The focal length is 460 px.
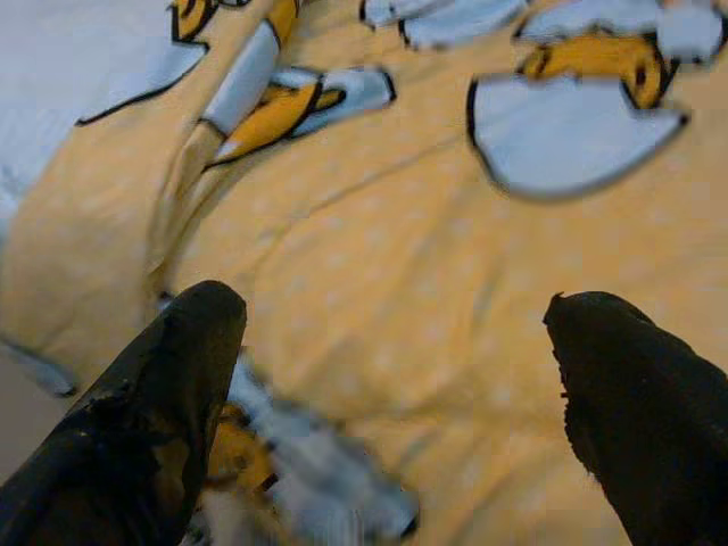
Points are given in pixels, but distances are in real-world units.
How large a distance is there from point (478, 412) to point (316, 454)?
0.08m

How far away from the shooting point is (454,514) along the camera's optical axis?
0.613 feet

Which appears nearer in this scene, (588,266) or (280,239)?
(588,266)

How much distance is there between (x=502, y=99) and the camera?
28.6 cm

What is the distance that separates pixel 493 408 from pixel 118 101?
1.021 ft

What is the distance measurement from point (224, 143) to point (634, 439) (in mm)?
283

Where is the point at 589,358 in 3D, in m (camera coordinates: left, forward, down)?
(-0.043, 0.086, 0.017)

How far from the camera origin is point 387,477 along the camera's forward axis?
0.662ft

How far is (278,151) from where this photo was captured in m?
0.30

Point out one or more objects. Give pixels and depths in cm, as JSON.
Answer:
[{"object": "yellow cloth", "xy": [397, 283], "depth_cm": 22.9}]

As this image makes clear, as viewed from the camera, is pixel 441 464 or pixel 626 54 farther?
pixel 626 54

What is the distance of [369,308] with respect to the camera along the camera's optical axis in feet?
0.74

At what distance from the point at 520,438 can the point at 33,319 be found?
0.32m

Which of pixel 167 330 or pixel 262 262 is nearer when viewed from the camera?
pixel 167 330

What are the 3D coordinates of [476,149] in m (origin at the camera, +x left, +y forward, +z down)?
(-0.066, 0.266, -0.070)

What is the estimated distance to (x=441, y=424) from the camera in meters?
0.20

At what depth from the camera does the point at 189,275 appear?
0.881ft

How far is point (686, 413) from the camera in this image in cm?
6.2
